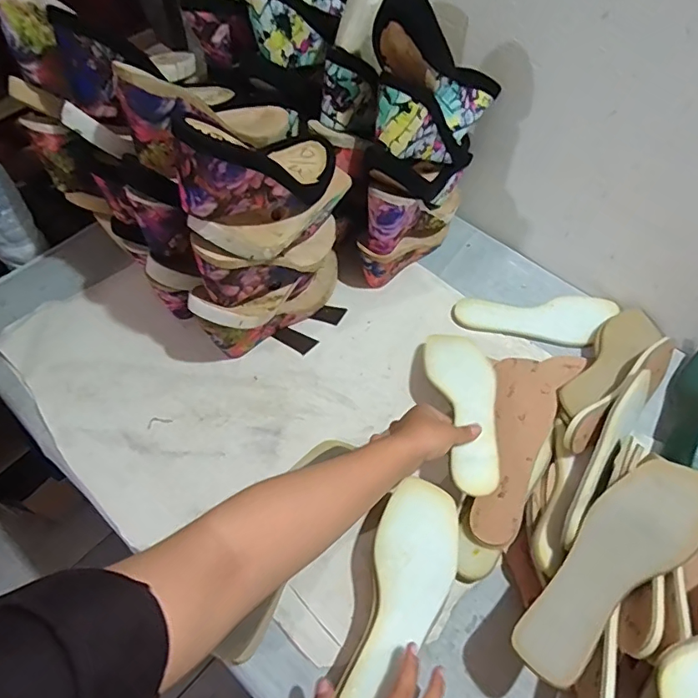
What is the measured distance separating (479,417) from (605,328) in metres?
0.261

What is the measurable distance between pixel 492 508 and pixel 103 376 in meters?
0.510

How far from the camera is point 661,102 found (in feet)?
1.848

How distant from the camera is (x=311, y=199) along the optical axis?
58.0 centimetres

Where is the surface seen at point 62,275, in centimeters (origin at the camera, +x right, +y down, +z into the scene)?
(-42.4, -10.8, 74.9)

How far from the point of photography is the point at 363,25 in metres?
0.569

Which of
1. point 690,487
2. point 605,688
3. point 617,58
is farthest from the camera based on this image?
point 617,58

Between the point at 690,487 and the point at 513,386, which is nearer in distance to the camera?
the point at 690,487

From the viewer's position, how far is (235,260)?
51.9 cm

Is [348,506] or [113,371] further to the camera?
[113,371]

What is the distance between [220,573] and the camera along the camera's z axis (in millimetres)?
327

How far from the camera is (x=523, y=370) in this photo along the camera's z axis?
2.134 feet

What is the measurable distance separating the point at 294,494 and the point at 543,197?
574 millimetres

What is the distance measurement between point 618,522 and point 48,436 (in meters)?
0.646

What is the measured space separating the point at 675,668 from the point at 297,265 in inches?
20.73

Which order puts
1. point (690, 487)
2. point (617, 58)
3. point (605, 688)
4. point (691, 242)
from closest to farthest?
point (605, 688)
point (690, 487)
point (617, 58)
point (691, 242)

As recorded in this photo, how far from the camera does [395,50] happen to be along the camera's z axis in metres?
0.535

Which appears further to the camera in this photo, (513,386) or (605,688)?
(513,386)

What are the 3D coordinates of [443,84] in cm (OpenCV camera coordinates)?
(11.1, -30.8, 59.1)

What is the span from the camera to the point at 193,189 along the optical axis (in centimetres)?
44.3

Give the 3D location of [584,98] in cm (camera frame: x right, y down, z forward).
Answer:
(28.3, -30.1, 60.8)

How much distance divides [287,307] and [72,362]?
0.295 m

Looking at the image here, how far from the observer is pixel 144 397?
0.648 meters
